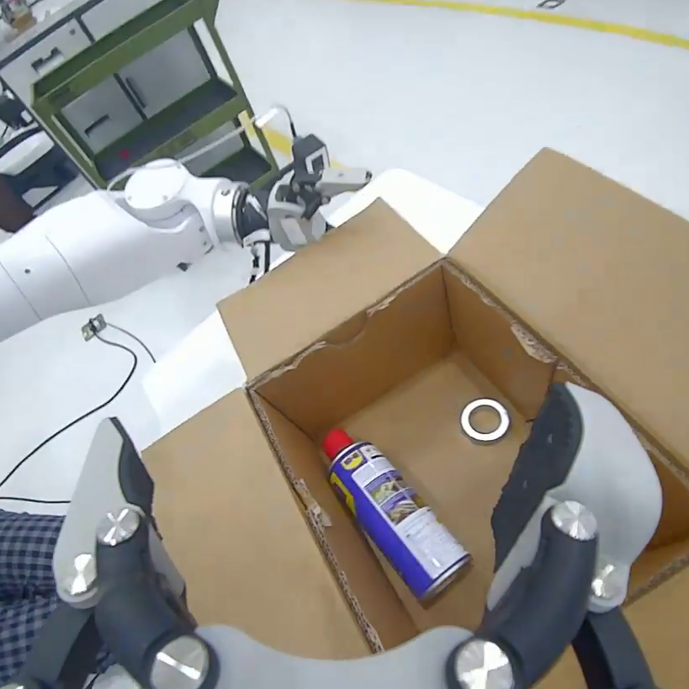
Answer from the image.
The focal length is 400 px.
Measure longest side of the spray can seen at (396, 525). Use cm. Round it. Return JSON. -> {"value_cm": 20}
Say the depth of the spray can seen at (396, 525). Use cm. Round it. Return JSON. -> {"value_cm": 38}
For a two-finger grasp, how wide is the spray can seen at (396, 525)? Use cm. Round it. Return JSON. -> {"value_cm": 7}
